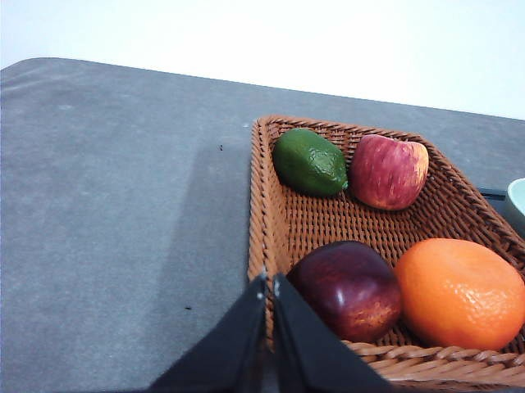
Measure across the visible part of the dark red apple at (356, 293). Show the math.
Actual size ≈ 5.9 cm
Opposite edges: (315, 250), (389, 328)
Size in pixels = √((389 − 315)² + (328 − 250)²) = 108 px
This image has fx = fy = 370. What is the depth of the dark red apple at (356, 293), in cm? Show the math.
Distance = focal length × actual size / size in pixels = 370 × 5.9 / 108 = 20.2 cm
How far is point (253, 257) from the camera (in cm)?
21.7
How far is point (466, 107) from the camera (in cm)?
75.9
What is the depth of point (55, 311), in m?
0.239
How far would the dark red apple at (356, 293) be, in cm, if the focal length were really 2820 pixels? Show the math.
Distance = focal length × actual size / size in pixels = 2820 × 5.9 / 108 = 154.1 cm
